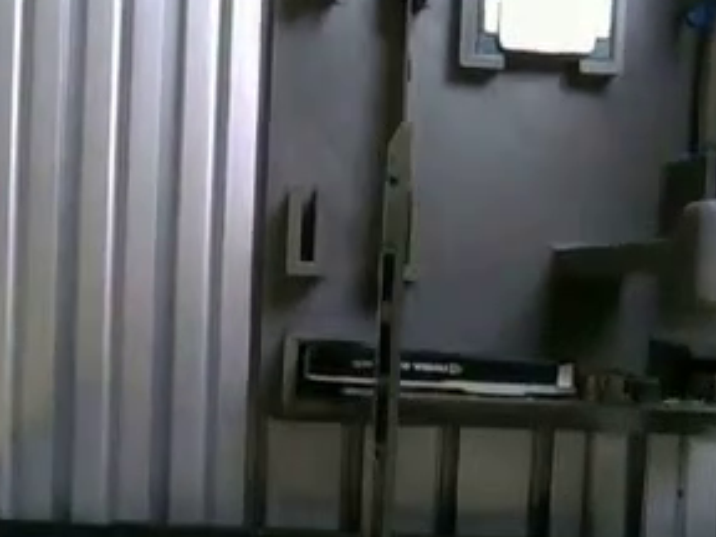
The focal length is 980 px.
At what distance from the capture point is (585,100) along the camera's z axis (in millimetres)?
407

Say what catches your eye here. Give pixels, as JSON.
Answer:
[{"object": "ram", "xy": [384, 346]}]

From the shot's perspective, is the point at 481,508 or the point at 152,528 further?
the point at 481,508

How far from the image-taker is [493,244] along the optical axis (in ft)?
1.32

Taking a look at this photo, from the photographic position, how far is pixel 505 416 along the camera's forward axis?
40.6 cm

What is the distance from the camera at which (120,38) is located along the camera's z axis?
1.323ft

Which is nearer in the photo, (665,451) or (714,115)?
(714,115)

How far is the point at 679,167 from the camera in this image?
397mm

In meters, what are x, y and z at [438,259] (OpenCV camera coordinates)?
(0.032, -0.003, 0.400)

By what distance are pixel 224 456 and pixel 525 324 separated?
0.441ft

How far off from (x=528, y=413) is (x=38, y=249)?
21.2cm

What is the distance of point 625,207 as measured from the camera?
0.41 m

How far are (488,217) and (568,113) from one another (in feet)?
0.17

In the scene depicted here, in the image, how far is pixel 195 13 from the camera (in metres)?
0.40

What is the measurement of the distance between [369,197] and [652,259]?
13.4cm

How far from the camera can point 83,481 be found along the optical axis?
0.39 m

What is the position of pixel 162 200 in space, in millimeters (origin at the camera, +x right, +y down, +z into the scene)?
(-81, -28, 402)
